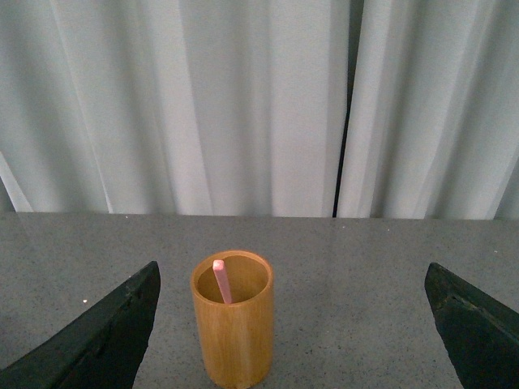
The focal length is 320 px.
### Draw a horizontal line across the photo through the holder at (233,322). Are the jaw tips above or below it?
above

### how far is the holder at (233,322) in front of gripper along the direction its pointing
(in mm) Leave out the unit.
121

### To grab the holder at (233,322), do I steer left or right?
left

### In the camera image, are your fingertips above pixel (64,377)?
yes

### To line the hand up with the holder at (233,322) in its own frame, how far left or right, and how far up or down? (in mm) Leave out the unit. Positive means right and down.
[-32, 173]

